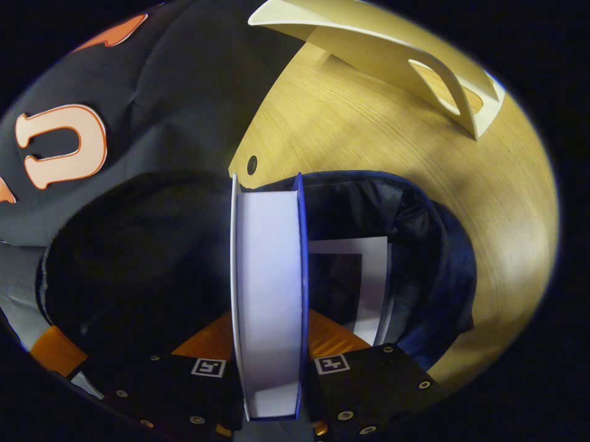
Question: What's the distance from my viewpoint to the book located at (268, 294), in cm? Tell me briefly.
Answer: Looking through the camera, the book located at (268, 294) is about 10 centimetres away.

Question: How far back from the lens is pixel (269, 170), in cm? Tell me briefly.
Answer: The camera is separated from pixel (269, 170) by 42 centimetres.

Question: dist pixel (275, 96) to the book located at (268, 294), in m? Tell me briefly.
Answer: Going straight from pixel (275, 96) to the book located at (268, 294) covers 0.49 metres.

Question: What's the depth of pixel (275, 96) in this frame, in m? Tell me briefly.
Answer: Pixel (275, 96) lies at roughly 0.40 metres from the camera.

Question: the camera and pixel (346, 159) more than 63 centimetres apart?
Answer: no

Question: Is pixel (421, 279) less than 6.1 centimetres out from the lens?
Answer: no

